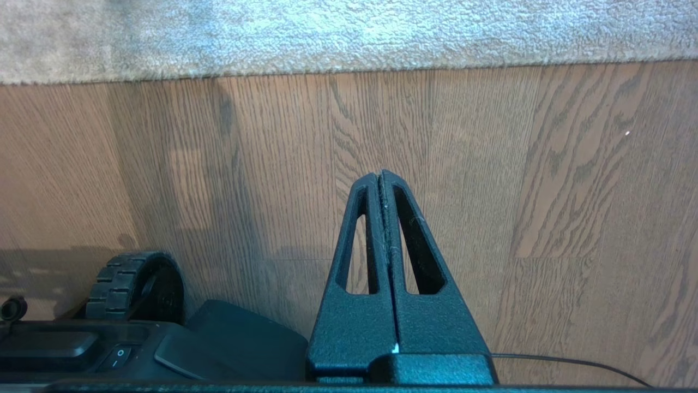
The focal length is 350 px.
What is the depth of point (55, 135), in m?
0.473
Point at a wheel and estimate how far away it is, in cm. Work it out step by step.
Position in the image: (137, 292)
Edge pixels: (94, 284), (182, 287)
Span in pixels = sqrt((182 - 94)**2 + (287 - 284)**2) = 88 px
Real span ~ 11.8 cm
Depth = focal length * real span / span in pixels = 350 * 11.8 / 88 = 46.9 cm
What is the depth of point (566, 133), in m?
0.437
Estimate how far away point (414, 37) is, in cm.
39.6
